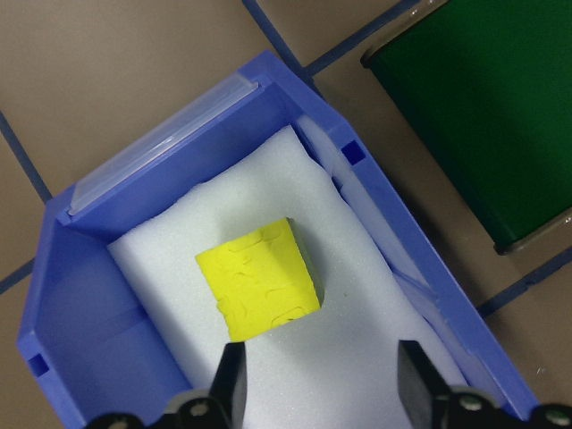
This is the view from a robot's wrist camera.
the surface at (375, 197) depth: 7.7 inches
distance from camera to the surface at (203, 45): 13.7 inches
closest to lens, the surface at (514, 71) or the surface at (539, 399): The surface at (514, 71)
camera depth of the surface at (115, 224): 12.0 inches
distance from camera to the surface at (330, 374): 11.6 inches
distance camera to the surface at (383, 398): 11.4 inches
